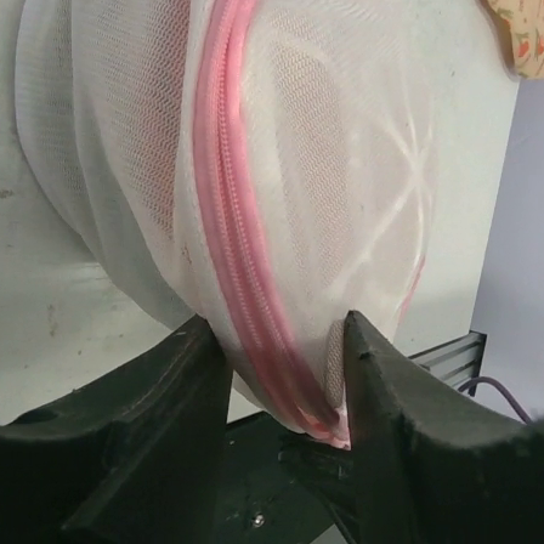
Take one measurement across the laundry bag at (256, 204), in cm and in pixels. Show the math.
Real size ≈ 14.3 cm
Endpoints: (54, 204), (434, 204)
Apparent size = 434 - 54 = 380 px
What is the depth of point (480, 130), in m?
0.580
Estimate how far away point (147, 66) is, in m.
0.133
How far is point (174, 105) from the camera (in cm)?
12.8
